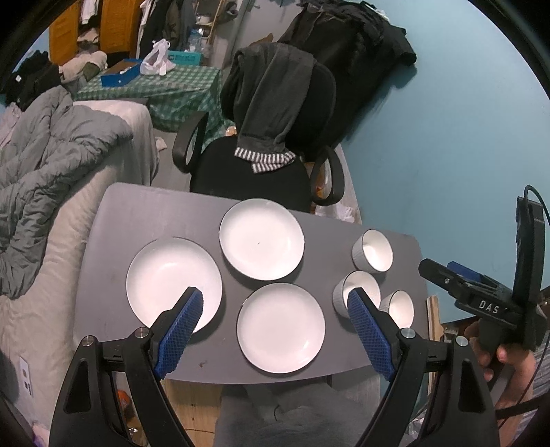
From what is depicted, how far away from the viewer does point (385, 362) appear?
0.064 meters

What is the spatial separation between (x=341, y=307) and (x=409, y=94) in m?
0.886

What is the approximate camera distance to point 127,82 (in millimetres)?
897

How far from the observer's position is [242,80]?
1.974 feet

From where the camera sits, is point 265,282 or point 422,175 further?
point 422,175

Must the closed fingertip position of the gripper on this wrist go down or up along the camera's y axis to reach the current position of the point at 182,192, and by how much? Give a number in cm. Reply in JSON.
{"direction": "up", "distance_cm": 11.7}

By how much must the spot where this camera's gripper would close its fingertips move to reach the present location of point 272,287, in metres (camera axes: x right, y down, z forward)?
(-0.003, 0.062, 0.227)

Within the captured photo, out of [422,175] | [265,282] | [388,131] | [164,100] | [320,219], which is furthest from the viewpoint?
[164,100]

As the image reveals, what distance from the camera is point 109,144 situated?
567 millimetres

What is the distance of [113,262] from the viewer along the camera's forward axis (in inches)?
11.89

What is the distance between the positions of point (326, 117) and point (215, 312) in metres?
0.748

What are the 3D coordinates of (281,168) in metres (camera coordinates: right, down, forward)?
(0.029, -0.255, 0.819)

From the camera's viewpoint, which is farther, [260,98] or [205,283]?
[260,98]

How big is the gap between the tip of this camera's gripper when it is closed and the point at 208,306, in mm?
235

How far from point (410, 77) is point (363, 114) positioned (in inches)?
14.41

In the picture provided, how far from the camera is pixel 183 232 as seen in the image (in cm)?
37.6

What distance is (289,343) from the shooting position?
0.344m

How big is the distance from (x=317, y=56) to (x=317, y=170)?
52.7cm

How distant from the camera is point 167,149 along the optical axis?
1200 millimetres

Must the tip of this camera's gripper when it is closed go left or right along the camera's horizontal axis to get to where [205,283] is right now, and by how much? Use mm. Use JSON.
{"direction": "left", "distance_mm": 116}

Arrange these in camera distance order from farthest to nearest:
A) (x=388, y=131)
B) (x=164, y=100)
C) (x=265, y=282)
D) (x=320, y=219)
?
(x=164, y=100) > (x=388, y=131) > (x=320, y=219) > (x=265, y=282)

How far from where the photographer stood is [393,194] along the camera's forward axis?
753 millimetres

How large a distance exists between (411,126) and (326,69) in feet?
1.327

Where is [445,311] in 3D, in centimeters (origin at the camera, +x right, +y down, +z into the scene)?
(53.1, 24.6, 45.6)

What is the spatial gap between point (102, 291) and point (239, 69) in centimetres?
75.7

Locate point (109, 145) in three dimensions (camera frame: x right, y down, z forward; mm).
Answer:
(-626, -327, 568)
